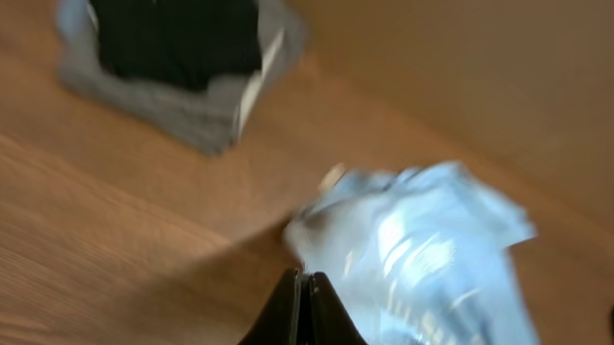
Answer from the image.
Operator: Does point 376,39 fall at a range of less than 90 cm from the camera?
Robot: yes
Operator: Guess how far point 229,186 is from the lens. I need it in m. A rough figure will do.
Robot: Roughly 0.45 m from the viewpoint.
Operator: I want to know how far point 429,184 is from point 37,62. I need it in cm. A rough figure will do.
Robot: Around 62 cm, point to point.
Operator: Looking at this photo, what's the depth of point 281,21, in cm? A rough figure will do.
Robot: About 49 cm.
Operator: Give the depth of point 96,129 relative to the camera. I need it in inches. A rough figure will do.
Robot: About 17 in from the camera.
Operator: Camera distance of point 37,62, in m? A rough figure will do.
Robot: 0.43 m or so.
